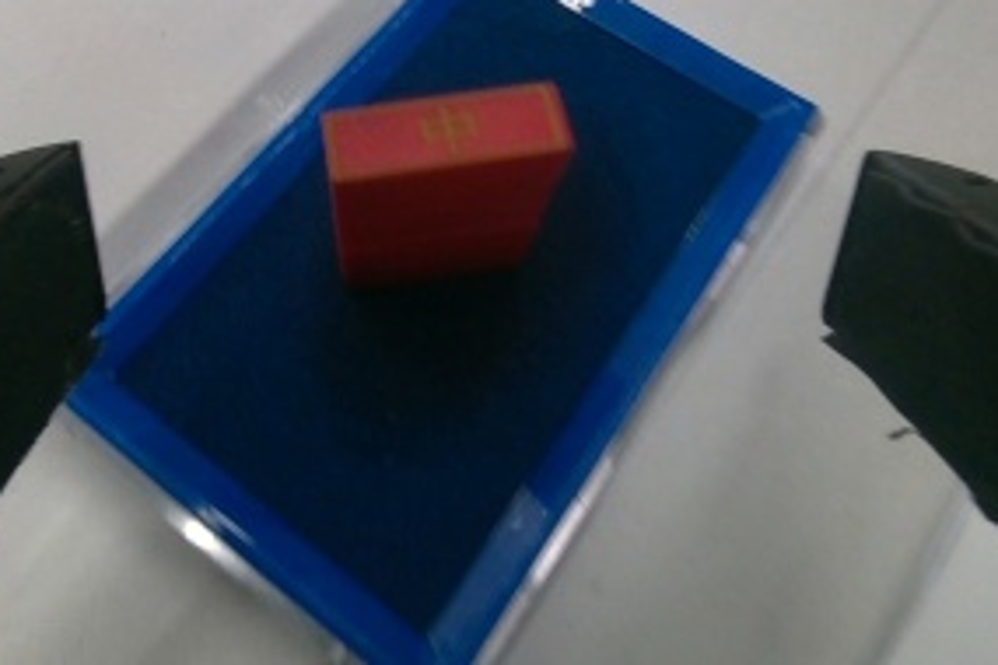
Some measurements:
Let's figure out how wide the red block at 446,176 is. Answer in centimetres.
Approximately 3.3cm
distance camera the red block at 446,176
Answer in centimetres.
Approximately 10.5cm
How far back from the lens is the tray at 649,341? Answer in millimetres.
Approximately 133mm
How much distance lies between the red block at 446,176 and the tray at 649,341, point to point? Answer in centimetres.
Approximately 5.3cm
